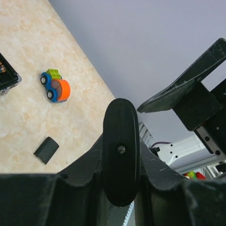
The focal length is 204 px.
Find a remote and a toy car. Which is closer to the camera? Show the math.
Remote: at (46, 150), depth ≈ 49.7 cm
Toy car: at (55, 87), depth ≈ 57.8 cm
Comparison: 49.7 < 57.8
Closer to the camera: remote
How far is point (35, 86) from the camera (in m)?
0.571
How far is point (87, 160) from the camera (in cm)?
9.8
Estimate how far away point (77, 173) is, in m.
0.081
